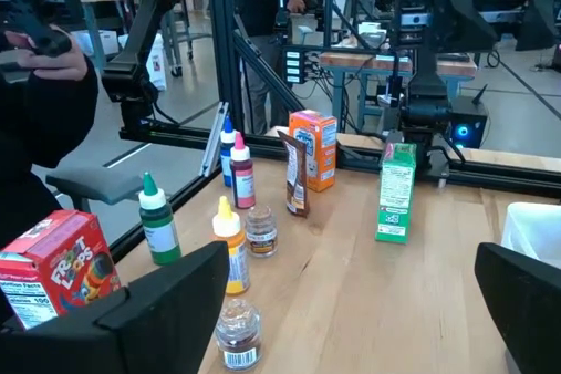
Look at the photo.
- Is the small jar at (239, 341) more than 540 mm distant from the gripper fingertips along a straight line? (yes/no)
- No.
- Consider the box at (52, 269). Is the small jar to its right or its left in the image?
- Right.
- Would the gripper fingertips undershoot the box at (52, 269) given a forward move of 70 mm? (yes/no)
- Yes.
